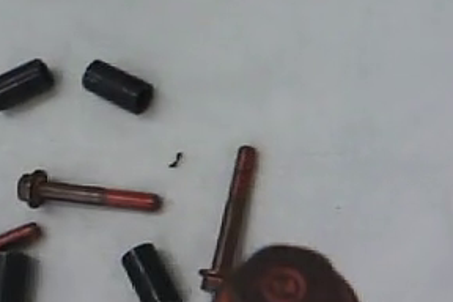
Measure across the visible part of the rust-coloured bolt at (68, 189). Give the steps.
Actual span ≈ 7.1 cm
Edge pixels: (17, 187), (154, 193)
Span in the image = sqrt((154 - 17)^2 + (193 - 187)^2) = 137 px
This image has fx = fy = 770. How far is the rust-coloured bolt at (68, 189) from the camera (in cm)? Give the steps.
Distance = focal length * actual span / span in the image = 770 * 7.1 / 137 = 39.9 cm
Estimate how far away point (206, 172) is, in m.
0.390
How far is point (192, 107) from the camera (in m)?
0.400
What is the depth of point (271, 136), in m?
0.388
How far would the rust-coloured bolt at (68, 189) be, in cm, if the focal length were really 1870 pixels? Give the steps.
Distance = focal length * actual span / span in the image = 1870 * 7.1 / 137 = 96.9 cm
